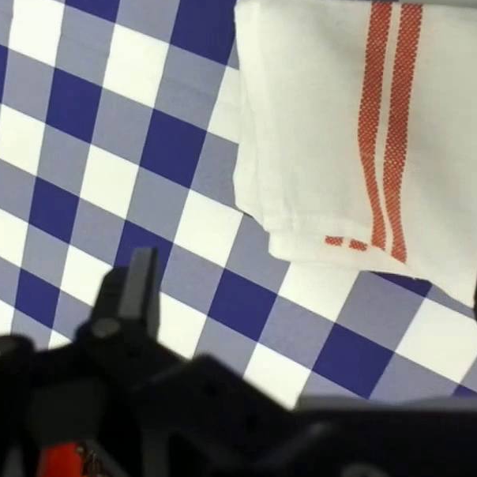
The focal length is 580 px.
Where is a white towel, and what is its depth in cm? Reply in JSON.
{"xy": [429, 110], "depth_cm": 31.7}
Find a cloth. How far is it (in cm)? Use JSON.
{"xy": [95, 153], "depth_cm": 42.5}
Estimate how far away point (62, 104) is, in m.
0.423
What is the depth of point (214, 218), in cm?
40.2
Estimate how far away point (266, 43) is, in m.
0.343
